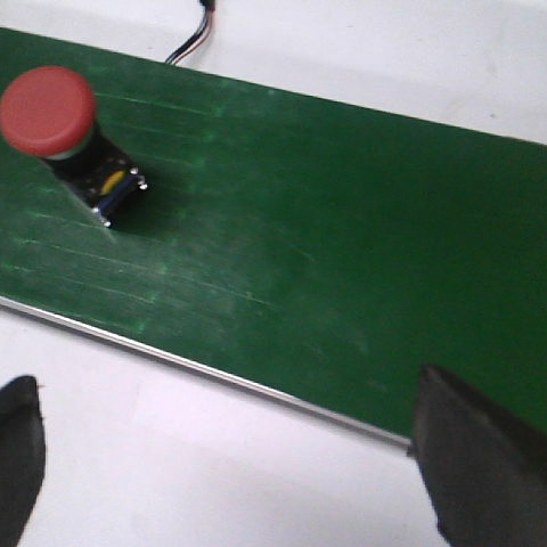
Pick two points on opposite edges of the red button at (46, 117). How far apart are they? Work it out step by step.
True size ≈ 3.5 cm
Endpoints: (46, 66), (46, 155)
Size in pixels = 155 - 66 = 89 px
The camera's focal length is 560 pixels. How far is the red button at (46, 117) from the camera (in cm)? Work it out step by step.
Depth = focal length · true size / size in pixels = 560 · 3.5 / 89 = 22.0 cm
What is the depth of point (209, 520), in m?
0.294
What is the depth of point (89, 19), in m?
0.408
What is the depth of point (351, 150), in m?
0.276
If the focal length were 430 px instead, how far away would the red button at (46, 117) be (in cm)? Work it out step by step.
Depth = focal length · true size / size in pixels = 430 · 3.5 / 89 = 16.9 cm
